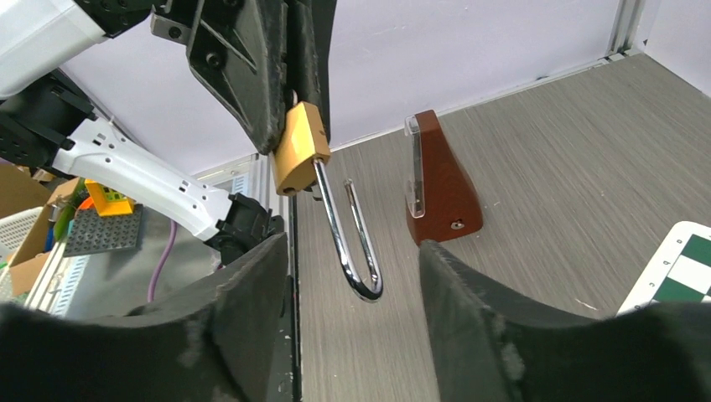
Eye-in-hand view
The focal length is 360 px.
The surface at (x=281, y=40) and the surface at (x=35, y=193) differ in depth, and the closer of them is the surface at (x=281, y=40).
The range from the camera to the surface at (x=37, y=224) is 93 cm.
In this image, the depth of the surface at (x=168, y=291) is roughly 65 cm.
Between the brass padlock at pixel (x=298, y=146) and the surface at (x=255, y=337), the one closer to the camera is the surface at (x=255, y=337).
The surface at (x=96, y=52) appears at a camera distance of 62 cm.
